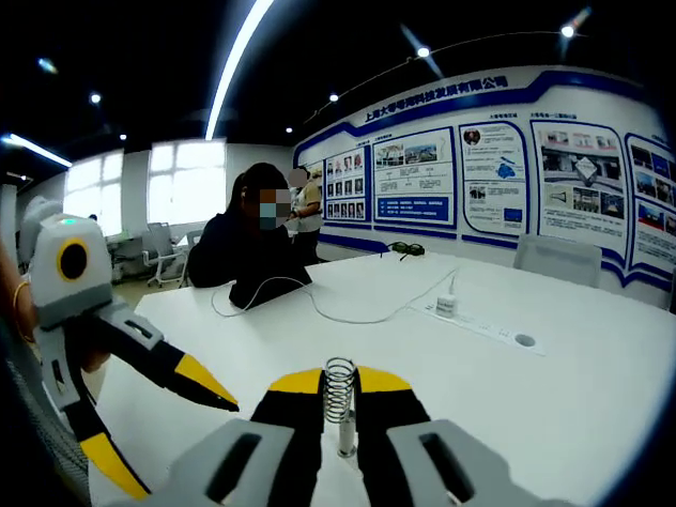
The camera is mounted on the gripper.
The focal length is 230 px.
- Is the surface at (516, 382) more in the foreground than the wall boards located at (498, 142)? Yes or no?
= Yes
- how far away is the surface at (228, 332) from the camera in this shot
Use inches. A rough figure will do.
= 13
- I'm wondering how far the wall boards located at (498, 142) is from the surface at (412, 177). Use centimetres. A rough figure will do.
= 109
